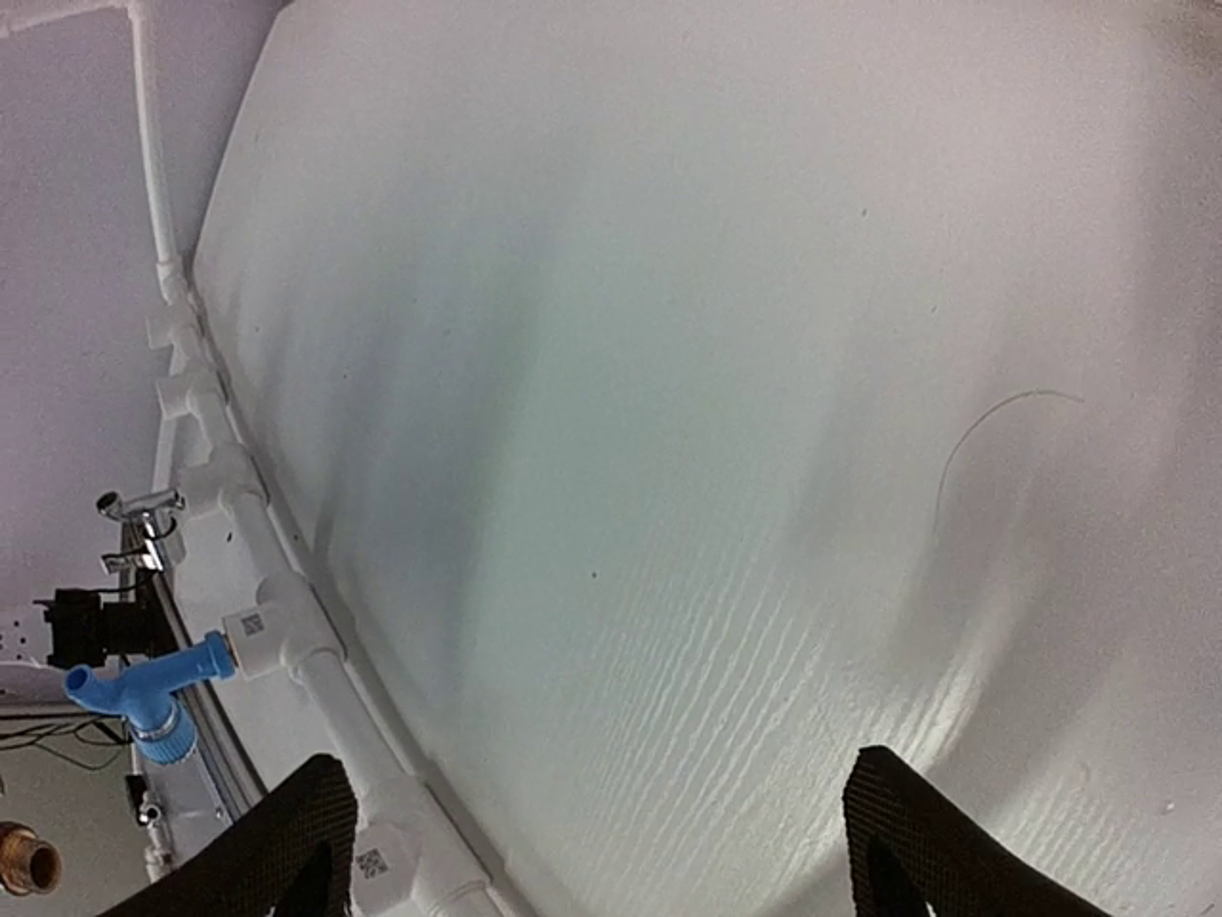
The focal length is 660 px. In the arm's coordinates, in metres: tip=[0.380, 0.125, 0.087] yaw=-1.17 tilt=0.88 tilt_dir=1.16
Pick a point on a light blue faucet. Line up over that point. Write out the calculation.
Light blue faucet: at (138, 696)
Spot straight below the gripper: (823, 682)
Error right in the image ~ -0.300 m
Error up in the image ~ -0.046 m
Image right, in the arm's axes = (cos(yaw), sin(yaw)) = (cos(-1.17), sin(-1.17)) = (0.390, -0.921)
Image up, in the arm's axes = (-sin(yaw), cos(yaw)) = (0.921, 0.390)
Move = error right * image right + error up * image up = -0.300 * (0.390, -0.921) + (-0.046) * (0.921, 0.390) = (-0.159, 0.258) m
Goal = tip + move = (0.380, 0.125) + (-0.159, 0.258) = (0.221, 0.383) m
Distance to move = sqrt((-0.159)**2 + 0.258**2) = 0.303 m
Lined up already (within 0.02 m)? 0.303 >= 0.02, so no
